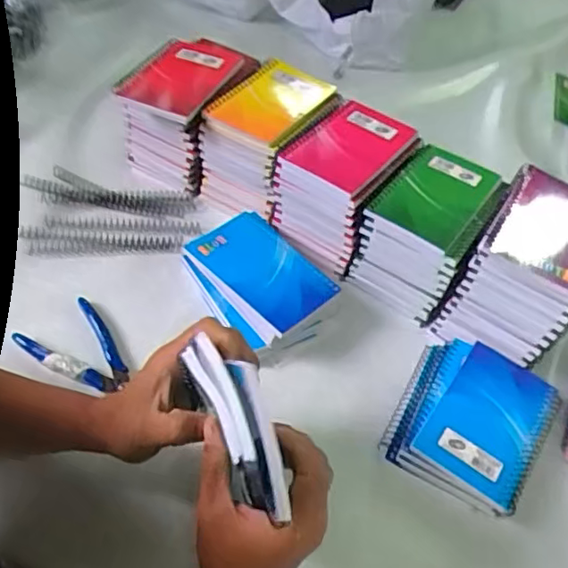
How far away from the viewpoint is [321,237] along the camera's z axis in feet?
1.928

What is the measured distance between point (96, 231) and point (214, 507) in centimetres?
35.0

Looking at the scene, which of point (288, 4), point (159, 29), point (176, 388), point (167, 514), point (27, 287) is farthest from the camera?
point (159, 29)

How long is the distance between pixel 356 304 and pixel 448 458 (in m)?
0.183

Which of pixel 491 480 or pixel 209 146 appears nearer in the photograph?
pixel 491 480

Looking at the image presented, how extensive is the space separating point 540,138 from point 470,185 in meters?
0.316

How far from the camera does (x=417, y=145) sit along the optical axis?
601 mm

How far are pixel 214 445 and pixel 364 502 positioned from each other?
0.178 meters

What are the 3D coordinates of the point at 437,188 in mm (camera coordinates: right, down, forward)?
(144, -89, 565)

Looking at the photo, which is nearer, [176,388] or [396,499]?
[176,388]

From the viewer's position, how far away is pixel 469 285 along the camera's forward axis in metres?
0.520

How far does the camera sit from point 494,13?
99.2 cm

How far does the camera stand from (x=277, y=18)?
0.875m

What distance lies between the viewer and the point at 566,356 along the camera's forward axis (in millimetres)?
587

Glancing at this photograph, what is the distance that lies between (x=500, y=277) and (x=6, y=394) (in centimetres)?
39.5

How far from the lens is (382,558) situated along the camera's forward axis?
455mm

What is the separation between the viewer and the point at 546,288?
0.478 meters

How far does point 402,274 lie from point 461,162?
0.127 m

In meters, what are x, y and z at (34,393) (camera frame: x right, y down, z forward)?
(-0.182, 0.080, 0.439)

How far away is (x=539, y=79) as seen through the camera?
36.68 inches

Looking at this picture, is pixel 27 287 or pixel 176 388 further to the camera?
pixel 27 287

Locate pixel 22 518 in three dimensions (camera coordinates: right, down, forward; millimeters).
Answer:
(-184, 166, 425)

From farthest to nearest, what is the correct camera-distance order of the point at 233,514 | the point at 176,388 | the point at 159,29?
the point at 159,29 > the point at 176,388 > the point at 233,514
